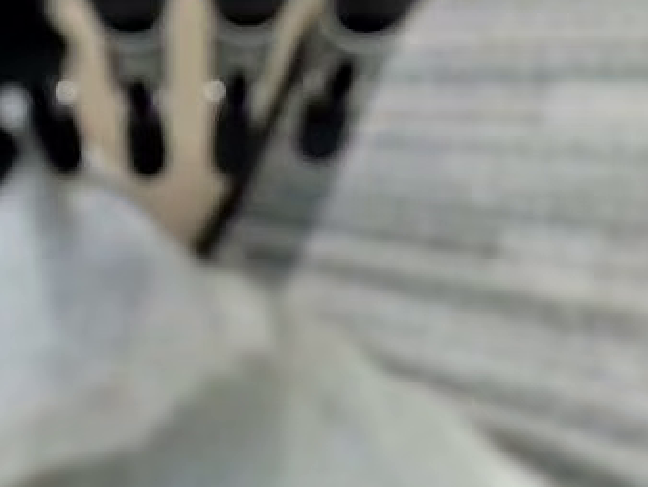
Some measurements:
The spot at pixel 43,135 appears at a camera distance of 131 mm.
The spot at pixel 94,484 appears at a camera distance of 107 mm.
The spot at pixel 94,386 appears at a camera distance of 120 mm.
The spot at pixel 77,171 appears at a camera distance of 141 mm.
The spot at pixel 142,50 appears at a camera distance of 124 mm.
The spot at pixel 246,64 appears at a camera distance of 127 mm.
